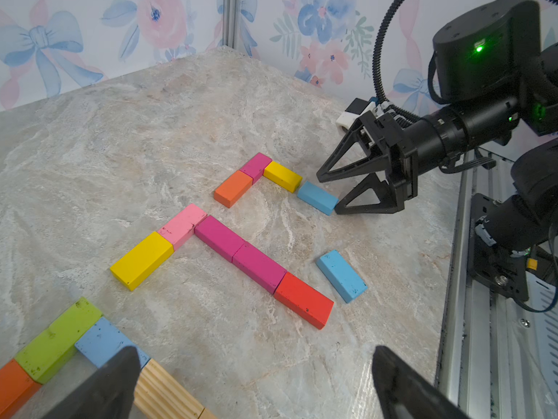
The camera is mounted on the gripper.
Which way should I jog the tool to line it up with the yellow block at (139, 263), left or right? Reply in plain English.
Should be left.
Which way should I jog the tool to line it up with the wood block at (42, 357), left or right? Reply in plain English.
Should be left.
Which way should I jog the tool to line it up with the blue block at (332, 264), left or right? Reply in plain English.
Should be right.
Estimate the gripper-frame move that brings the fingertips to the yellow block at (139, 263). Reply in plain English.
Move the gripper 12.6 centimetres to the left, 7.4 centimetres down and 15.2 centimetres forward.
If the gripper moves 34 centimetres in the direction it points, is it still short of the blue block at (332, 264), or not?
no
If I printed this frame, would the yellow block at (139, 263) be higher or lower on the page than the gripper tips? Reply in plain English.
In the frame, the yellow block at (139, 263) appears higher than the gripper tips.
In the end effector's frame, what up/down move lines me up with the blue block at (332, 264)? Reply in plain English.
The up/down offset of the blue block at (332, 264) from the tool axis, in the gripper frame, is 9.6 centimetres down.
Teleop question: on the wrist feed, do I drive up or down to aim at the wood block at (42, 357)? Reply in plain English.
It's down.
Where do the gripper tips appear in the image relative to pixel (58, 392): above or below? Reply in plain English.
In the image, the gripper tips are above pixel (58, 392).
